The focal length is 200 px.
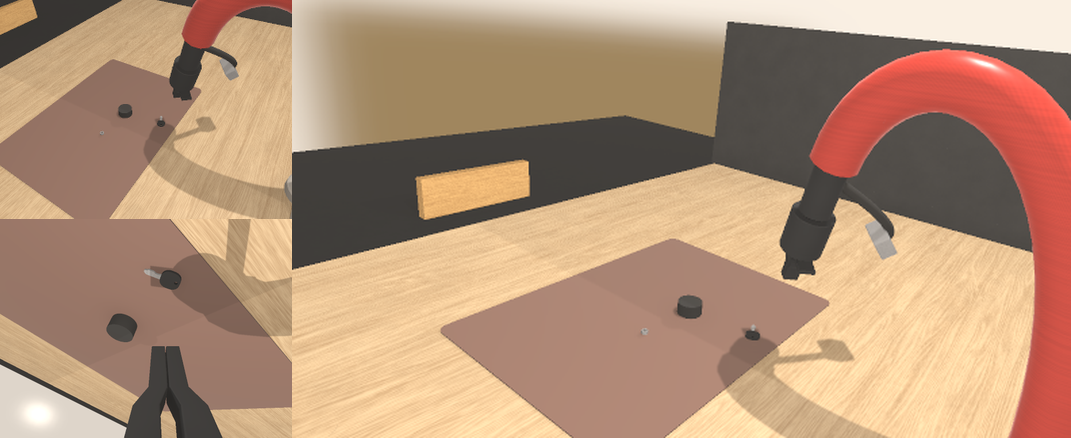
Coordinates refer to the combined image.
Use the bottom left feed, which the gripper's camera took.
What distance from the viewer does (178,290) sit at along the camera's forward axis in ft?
0.760

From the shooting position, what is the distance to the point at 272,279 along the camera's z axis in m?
0.192

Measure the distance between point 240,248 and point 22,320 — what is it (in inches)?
15.53

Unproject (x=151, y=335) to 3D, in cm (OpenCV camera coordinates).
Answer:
(0.9, 1.1, 31.4)

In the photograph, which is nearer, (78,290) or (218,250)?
(218,250)

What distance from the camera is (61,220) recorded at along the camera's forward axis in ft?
0.672

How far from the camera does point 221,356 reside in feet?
1.002

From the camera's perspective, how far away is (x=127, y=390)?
53.8 centimetres

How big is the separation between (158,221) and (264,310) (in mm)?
145

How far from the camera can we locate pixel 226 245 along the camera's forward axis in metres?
0.180

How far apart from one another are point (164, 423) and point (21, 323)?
0.538 metres

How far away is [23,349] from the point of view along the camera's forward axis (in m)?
0.530

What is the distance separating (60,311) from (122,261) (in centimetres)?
16.8

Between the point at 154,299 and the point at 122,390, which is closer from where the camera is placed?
the point at 154,299

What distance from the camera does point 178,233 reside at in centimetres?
18.1

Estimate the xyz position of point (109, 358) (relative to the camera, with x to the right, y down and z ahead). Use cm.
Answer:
(-7.4, 6.1, 41.9)

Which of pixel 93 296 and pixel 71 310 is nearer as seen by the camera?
pixel 93 296
